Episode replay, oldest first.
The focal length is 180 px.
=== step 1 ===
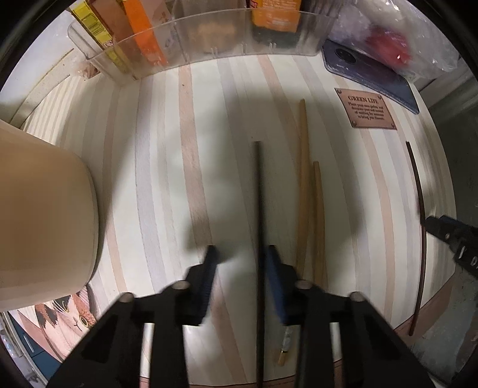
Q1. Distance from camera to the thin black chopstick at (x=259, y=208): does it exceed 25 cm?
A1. no

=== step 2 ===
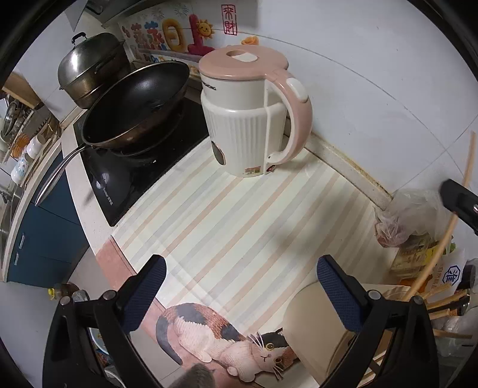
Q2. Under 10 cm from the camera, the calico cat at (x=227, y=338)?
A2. no

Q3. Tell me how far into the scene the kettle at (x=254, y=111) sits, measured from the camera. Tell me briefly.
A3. Estimated at 22.7 cm.

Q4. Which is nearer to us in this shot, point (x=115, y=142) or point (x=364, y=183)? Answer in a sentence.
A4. Point (x=115, y=142) is closer.

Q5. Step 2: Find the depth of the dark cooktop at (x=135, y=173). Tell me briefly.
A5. Depth: 39.6 cm.

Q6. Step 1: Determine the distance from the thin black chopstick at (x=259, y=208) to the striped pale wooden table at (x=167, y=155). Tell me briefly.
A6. Just about 8.3 cm.

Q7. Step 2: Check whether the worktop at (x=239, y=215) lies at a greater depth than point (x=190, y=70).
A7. no

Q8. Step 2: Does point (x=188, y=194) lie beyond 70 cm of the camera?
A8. no

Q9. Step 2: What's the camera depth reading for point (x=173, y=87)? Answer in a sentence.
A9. It's 38.2 cm away.

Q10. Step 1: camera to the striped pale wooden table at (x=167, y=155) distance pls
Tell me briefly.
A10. About 13.6 cm.

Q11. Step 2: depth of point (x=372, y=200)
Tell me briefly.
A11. Approximately 34.6 cm.

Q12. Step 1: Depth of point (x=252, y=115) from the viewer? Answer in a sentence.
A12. The depth is 13.9 cm.

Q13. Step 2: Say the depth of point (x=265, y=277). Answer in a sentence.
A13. I'd estimate 30.6 cm.

